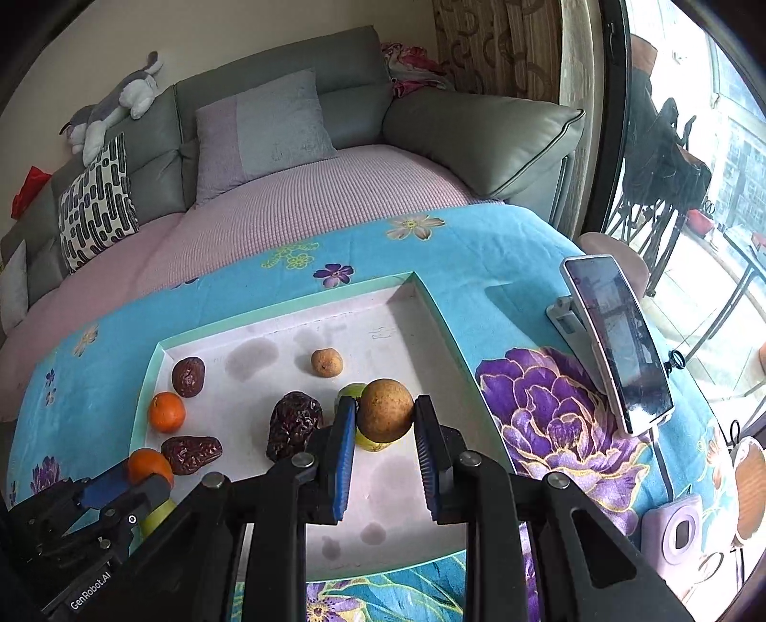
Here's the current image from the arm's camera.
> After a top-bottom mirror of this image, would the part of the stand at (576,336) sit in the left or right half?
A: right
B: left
A: right
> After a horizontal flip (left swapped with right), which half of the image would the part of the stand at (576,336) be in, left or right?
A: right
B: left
B: left
